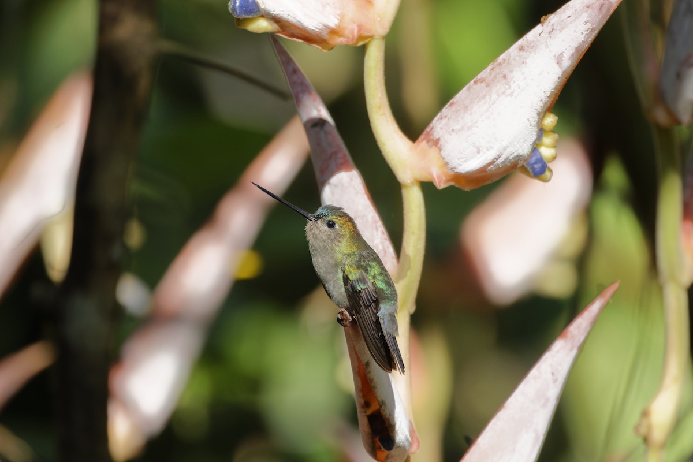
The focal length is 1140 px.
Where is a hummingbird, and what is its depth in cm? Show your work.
Location: (354, 280)
Edges: (254, 183), (402, 372)
Span in the image = √((402 - 254)² + (372 - 183)²) = 240 px
Physical span ≈ 10.8 cm
Depth = focal length · physical span / span in the image = 1140 · 10.8 / 240 = 51.3 cm
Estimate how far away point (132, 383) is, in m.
0.702
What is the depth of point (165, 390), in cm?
70.2
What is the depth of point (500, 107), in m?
0.469
